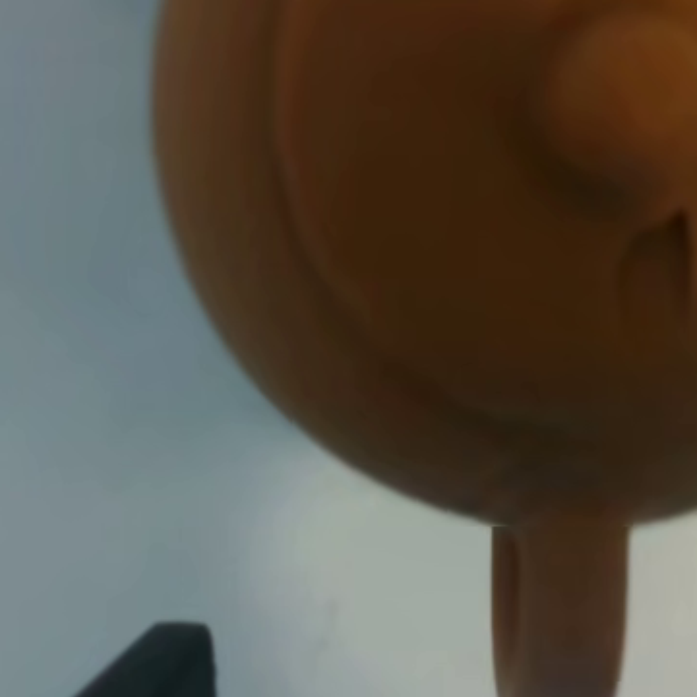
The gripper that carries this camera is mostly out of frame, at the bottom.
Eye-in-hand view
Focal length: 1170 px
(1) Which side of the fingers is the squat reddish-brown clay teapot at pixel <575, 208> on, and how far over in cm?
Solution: 0.4 cm right
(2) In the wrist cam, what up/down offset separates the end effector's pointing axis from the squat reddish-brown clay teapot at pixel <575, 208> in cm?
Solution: 5.0 cm up
